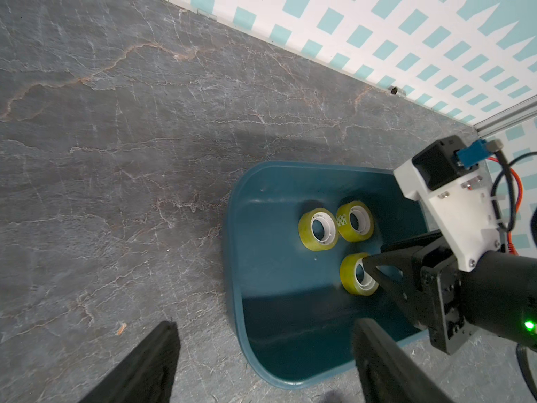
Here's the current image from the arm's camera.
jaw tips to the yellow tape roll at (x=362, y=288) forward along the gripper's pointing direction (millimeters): 141
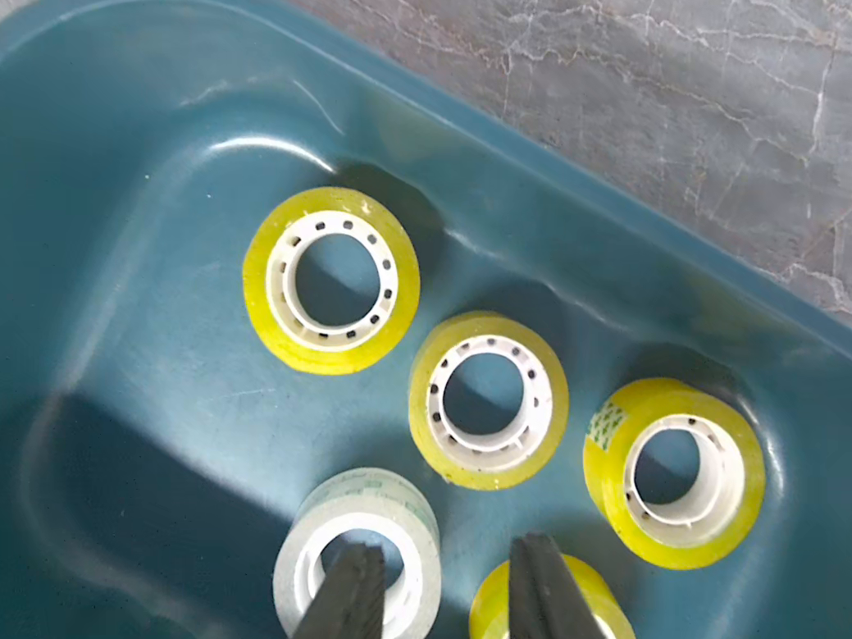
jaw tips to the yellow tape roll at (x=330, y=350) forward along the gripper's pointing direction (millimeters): 60
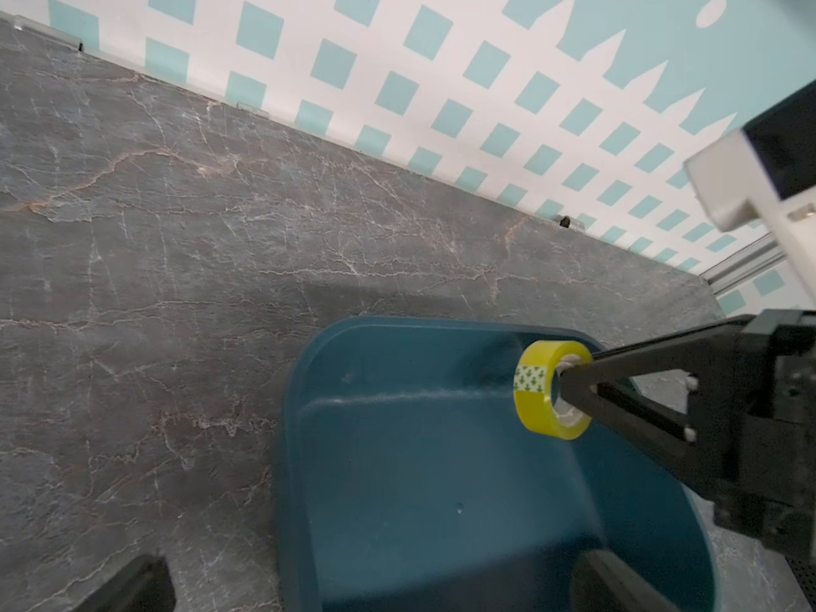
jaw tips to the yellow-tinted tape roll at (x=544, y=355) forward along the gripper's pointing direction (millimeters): 140
